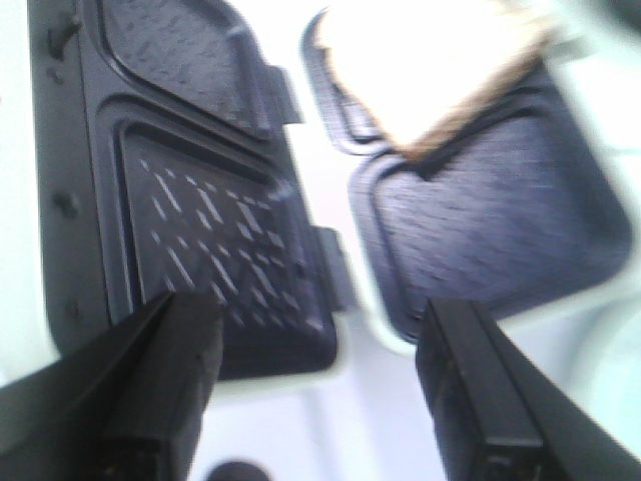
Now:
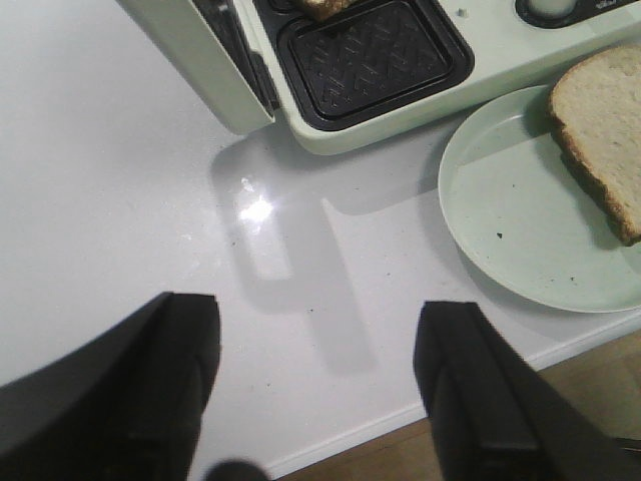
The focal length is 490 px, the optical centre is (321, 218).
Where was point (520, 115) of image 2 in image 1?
out of view
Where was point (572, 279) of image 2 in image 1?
out of view
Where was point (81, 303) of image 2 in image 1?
out of view
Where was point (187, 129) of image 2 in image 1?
hidden
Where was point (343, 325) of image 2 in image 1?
out of view
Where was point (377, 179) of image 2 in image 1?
hidden
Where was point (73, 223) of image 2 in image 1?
hidden
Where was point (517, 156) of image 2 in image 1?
out of view
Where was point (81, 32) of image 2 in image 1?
hidden
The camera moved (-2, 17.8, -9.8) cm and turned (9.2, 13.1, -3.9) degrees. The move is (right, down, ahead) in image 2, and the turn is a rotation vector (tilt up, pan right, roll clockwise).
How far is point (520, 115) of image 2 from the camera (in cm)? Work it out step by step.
Match in image 1: out of view, so can't triangulate
Depth by eye ~ 40.2 cm
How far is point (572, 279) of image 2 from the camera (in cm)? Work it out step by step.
Match in image 1: out of view, so can't triangulate
Depth by eye ~ 34.1 cm
